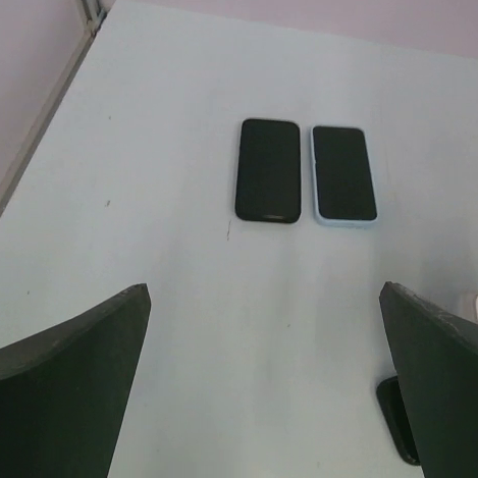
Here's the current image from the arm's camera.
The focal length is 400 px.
Please give distance of the light-blue-cased phone located at (344, 174) from the black-cased phone located at (268, 168). (Unit: millimeters) Just the number. 93
Grasp planning: width of the light-blue-cased phone located at (344, 174) in millimeters? Just the number. 69
Checking: how far is the black-cased phone located at (268, 168) from my camera right now in millimeters? Just the number. 476
